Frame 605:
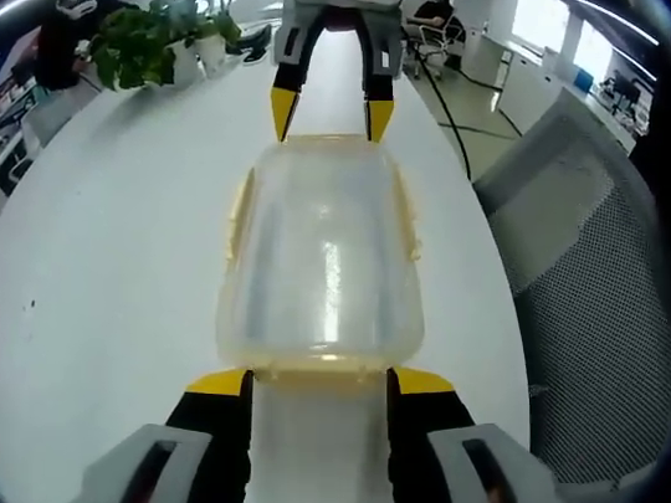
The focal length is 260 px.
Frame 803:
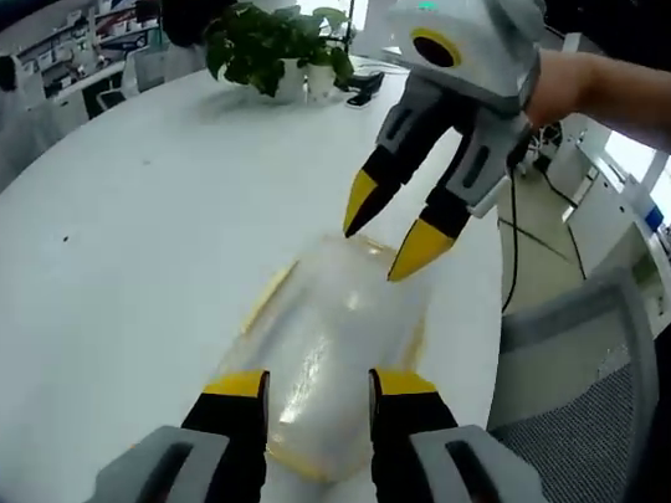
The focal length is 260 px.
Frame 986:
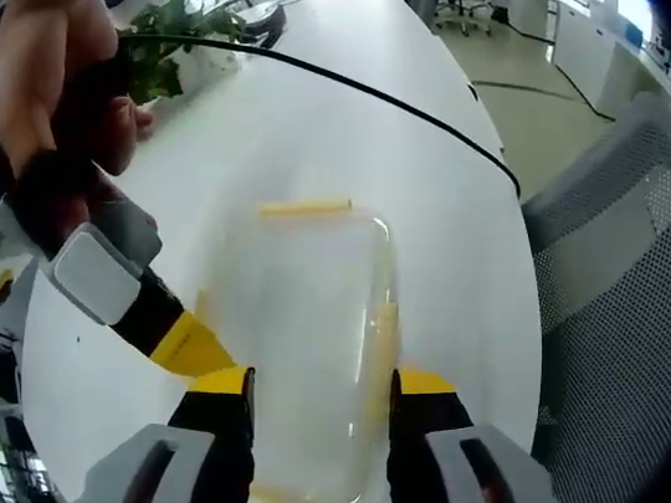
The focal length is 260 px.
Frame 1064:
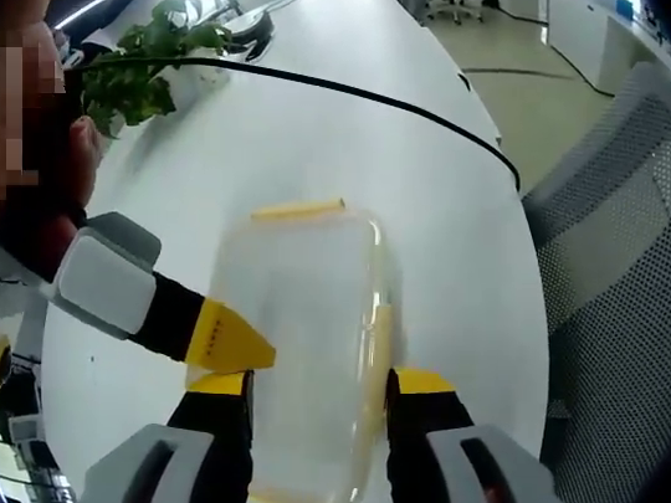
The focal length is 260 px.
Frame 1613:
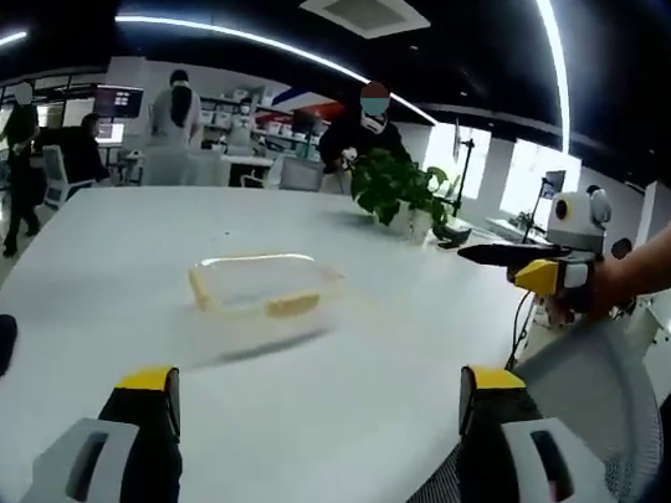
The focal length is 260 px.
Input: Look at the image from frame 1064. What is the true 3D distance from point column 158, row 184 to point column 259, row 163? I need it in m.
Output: 0.238 m.
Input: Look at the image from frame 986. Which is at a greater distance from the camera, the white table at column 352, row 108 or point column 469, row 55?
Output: Point column 469, row 55.
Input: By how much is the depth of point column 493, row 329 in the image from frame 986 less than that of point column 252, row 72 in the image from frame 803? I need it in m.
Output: 0.328 m.
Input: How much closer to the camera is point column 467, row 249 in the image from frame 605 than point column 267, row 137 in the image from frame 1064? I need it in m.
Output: 0.072 m.
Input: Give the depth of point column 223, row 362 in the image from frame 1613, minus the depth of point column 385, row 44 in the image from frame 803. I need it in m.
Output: -3.176 m.
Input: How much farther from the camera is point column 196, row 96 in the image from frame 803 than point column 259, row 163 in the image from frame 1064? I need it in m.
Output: 0.318 m.
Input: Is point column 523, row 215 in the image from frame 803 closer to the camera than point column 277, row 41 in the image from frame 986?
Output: Nope.
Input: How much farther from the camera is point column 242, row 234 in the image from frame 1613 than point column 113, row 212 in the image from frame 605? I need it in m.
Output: 0.358 m.
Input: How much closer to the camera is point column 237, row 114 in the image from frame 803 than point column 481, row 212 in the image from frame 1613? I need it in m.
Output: 4.179 m.
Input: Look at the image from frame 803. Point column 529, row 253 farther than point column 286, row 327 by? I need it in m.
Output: 1.398 m.
